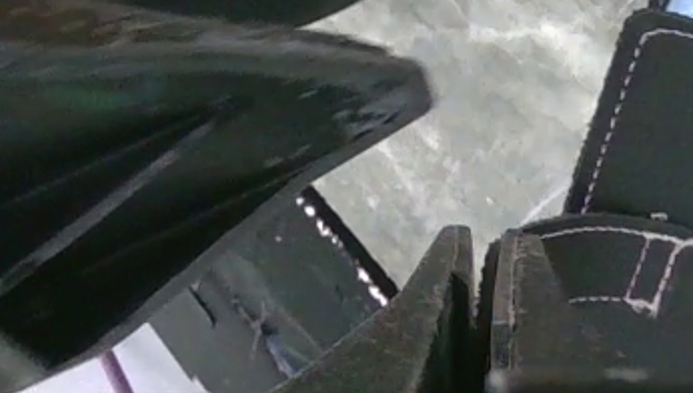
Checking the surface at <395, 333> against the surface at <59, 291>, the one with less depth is the surface at <395, 333>.
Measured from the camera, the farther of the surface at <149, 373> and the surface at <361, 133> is the surface at <149, 373>.
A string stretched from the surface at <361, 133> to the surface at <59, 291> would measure 5.5 centimetres.
